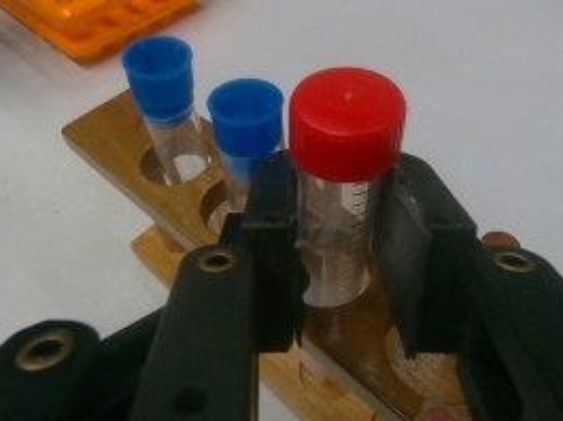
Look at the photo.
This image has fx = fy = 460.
If I crop a thin strip at a time from the left side, which of the blue-capped tube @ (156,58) or the red cap @ (347,103) stays in the picture longer?
=> The red cap
Sliding the camera sideways to get the blue-capped tube out of the shot quickest, which way should it move, right or left?
=> Right
If a portrait-mode effect kept the foreground crisp and blurred the background, which of the blue-capped tube or the red cap @ (347,103) would end up blurrier?
=> The blue-capped tube
